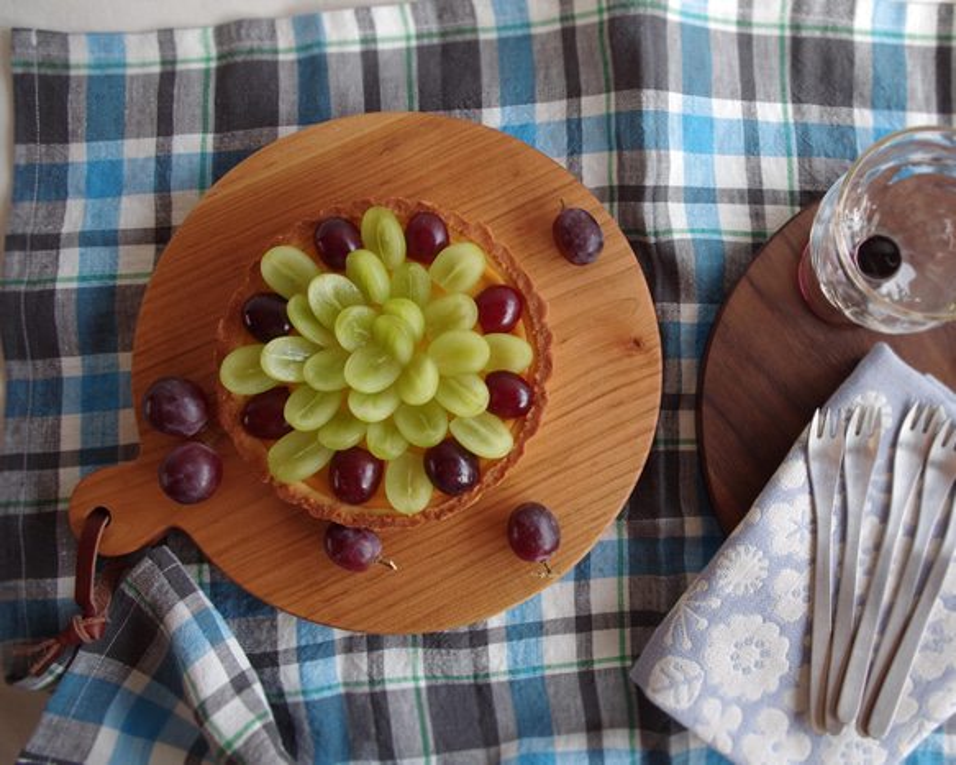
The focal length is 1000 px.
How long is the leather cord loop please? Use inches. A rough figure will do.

~3 inches

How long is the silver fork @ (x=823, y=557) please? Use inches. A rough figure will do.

~6 inches

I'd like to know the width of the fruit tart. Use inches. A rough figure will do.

~6 inches

